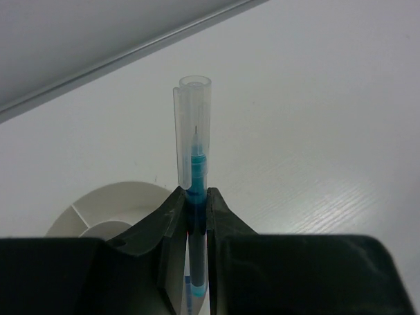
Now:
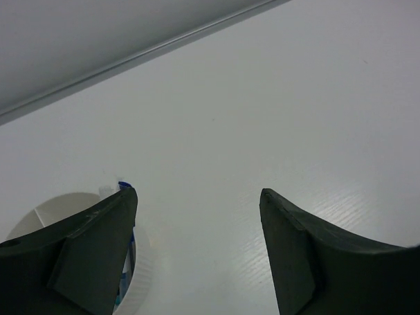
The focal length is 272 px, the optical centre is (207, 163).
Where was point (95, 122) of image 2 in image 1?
[118, 111]
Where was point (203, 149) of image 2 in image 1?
[245, 133]
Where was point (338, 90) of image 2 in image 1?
[382, 64]
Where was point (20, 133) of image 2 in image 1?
[32, 127]
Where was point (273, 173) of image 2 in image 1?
[329, 155]
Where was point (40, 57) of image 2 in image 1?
[50, 42]
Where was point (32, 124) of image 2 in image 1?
[46, 117]
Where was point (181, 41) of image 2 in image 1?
[202, 24]
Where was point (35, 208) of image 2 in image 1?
[72, 205]
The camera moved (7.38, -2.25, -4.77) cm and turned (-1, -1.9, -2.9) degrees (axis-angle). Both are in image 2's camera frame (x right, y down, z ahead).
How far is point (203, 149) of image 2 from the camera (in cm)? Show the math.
In image 1: (245, 133)
Lens distortion: small
Without the rotation = (245, 133) rotated by (1, 1.9, 2.9) degrees = (256, 130)
Shift in x = 256 - 203 = 53 px
Pixels from centre = 256 - 207 = 49 px
Depth = (focal length × move right - pixels from centre × move ahead) / shift = (272 × 7.38 - 49 × (-4.77)) / 53 = (2007.36 - (-233.73)) / 53 = 2241.09 / 53 = 42.3 cm
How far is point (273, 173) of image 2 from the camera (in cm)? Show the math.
In image 1: (329, 155)
Lens distortion: small
Without the rotation = (329, 155) rotated by (1, 1.9, 2.9) degrees = (340, 157)
Shift in x = 340 - 273 = 67 px
Pixels from centre = 340 - 207 = 133 px
Depth = (focal length × move right - pixels from centre × move ahead) / shift = (272 × 7.38 - 133 × (-4.77)) / 67 = (2007.36 - (-634.41)) / 67 = 2641.77 / 67 = 39.4 cm
